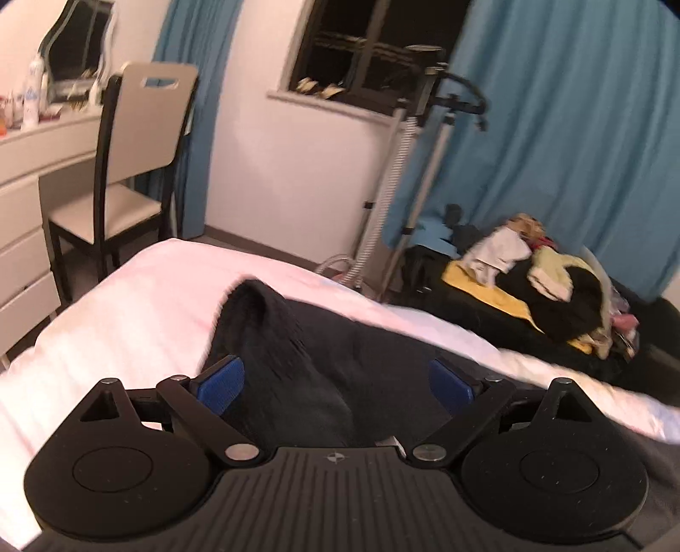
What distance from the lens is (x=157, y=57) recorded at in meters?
1.12

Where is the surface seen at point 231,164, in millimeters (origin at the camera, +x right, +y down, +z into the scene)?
(-534, -612, 1491)

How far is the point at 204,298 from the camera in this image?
357 mm

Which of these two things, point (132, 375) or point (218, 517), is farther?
point (132, 375)

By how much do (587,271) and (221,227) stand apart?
5.803ft

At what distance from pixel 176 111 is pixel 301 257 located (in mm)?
1004

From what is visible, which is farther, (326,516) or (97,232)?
(97,232)

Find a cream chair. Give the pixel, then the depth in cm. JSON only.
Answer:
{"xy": [145, 140], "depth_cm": 73.1}

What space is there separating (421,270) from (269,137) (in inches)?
37.85

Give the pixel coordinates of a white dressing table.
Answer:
(26, 170)

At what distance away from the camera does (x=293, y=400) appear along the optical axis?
247mm

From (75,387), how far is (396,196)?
1129mm

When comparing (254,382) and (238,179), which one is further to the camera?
(238,179)

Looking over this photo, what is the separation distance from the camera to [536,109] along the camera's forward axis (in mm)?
1008

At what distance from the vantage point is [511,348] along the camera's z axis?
0.88 metres

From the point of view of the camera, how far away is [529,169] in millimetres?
1142

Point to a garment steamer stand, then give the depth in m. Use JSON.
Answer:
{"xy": [426, 180], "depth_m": 0.990}

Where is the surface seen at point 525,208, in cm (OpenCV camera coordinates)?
(85.4, -34.4, 124.0)

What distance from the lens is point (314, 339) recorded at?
28.1cm

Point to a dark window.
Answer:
(366, 47)

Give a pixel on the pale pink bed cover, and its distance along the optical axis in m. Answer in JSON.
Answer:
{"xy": [140, 306], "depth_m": 0.311}

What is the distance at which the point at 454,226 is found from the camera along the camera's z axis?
1.29 meters
